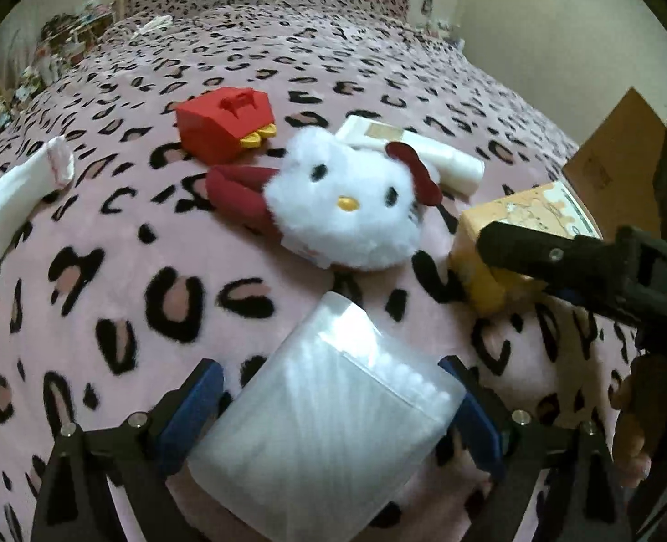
(1) Distance of the spot at [240, 414] from the lens, in centimetres? Tell me briefly.
Solution: It's roughly 7.3 cm from the lens.
(2) Need depth of the spot at [244, 324] from the camera. I need it in centimetres. Tell me briefly.
Solution: I'd estimate 11.4 cm.
(3) what depth is the spot at [531, 401] at
I need it in centimetres. Tell me briefly.
Solution: It's roughly 11.7 cm from the lens.
(4) In terms of distance from the camera, does the spot at [283, 137] exceed the spot at [284, 190]? Yes or no?
Solution: Yes
(5) Which is farther away in this picture, the spot at [343, 147] or the spot at [232, 170]? Tell me briefly.
Solution: My answer is the spot at [232, 170].
(6) What is the direct line distance between the spot at [240, 414] and the spot at [283, 137], in centimetres? Tell me briefly.
Solution: Close to 18.1 cm.
(7) If you measured straight from the spot at [531, 401] to the spot at [244, 324] with a ruler, what would you get, in centimetres? Tell me briefly.
Solution: Best guess: 15.9 cm.
